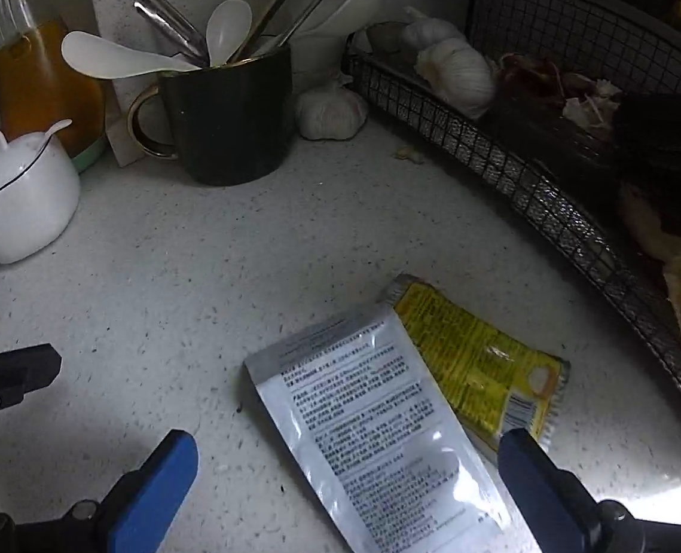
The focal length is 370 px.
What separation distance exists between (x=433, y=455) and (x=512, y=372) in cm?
4.9

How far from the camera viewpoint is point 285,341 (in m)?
0.152

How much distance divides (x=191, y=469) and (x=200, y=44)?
22.1cm

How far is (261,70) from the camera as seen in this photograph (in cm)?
17.3

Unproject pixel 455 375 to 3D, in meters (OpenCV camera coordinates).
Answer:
(0.045, 0.038, 0.134)

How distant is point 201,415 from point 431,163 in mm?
214

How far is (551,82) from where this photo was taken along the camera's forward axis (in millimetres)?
173

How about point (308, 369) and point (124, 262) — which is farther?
point (124, 262)

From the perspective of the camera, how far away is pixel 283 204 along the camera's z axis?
213mm

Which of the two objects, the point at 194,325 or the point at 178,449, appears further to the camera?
the point at 194,325

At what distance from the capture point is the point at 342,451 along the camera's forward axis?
116mm

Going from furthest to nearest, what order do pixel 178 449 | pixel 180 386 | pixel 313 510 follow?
pixel 180 386 → pixel 313 510 → pixel 178 449

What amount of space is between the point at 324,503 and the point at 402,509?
0.028 meters

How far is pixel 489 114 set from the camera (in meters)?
0.198

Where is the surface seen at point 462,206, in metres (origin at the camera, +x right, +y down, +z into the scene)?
(0.074, -0.045, 0.214)

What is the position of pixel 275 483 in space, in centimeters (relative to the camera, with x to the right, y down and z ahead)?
(-2.4, 7.4, 11.6)

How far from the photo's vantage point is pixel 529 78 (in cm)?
17.6

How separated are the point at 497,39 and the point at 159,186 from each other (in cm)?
33.6

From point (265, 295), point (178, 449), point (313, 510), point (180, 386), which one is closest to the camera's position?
point (178, 449)

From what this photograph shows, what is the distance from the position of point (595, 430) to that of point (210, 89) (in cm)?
26.2

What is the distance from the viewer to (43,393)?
0.133m

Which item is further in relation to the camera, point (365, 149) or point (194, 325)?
point (365, 149)

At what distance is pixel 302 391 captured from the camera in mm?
126
